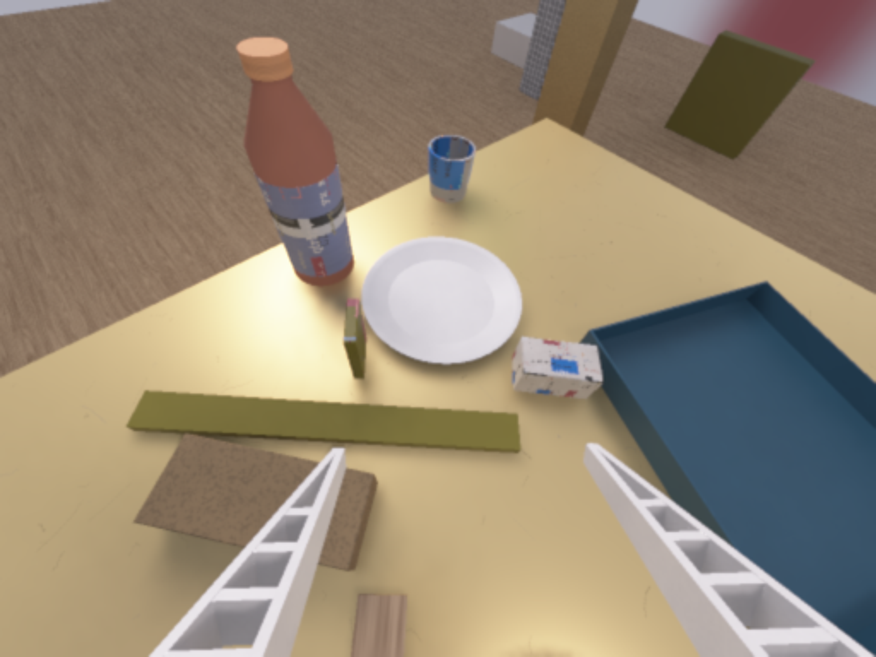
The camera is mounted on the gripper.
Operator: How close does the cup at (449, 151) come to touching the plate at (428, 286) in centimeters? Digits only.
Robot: 7.7
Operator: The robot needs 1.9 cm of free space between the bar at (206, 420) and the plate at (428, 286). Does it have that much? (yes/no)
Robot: Yes
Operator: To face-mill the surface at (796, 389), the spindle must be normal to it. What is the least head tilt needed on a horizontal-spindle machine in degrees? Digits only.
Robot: 90
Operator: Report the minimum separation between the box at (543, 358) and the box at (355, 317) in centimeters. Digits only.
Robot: 13.1
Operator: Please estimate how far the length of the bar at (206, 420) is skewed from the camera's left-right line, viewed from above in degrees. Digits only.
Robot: 2
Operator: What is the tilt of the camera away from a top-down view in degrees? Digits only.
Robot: 34
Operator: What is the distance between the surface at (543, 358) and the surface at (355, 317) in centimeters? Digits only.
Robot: 15.6
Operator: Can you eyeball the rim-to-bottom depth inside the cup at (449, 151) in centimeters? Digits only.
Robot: 5.7
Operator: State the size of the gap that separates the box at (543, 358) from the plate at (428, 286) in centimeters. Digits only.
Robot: 1.2
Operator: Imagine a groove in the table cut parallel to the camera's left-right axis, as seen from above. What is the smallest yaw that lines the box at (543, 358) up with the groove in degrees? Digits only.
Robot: 6
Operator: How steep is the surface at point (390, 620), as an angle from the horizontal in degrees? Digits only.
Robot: 0
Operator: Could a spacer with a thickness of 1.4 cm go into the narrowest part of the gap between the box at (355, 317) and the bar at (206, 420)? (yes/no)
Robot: Yes
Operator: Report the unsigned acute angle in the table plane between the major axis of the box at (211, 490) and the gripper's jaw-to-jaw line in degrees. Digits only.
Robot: 12
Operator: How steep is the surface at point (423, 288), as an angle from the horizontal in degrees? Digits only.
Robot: 0
